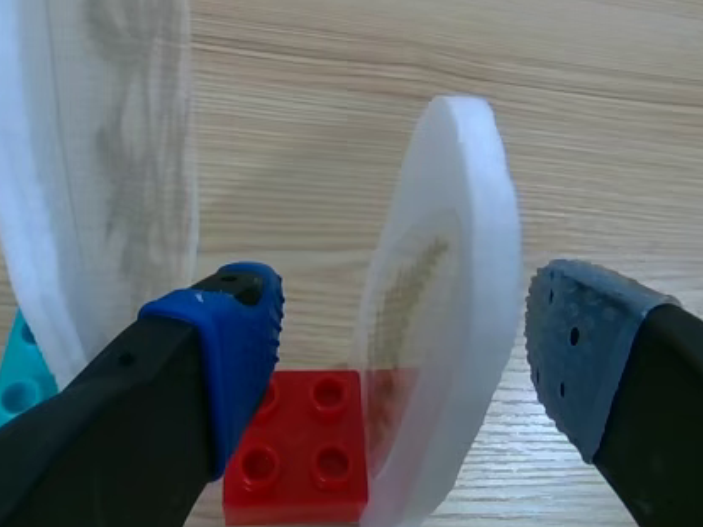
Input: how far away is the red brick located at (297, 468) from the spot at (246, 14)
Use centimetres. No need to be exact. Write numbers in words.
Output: Eighteen centimetres.
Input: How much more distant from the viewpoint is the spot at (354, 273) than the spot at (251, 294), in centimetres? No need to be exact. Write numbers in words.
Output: Eight centimetres.
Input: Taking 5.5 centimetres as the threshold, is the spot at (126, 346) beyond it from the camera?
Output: Yes.
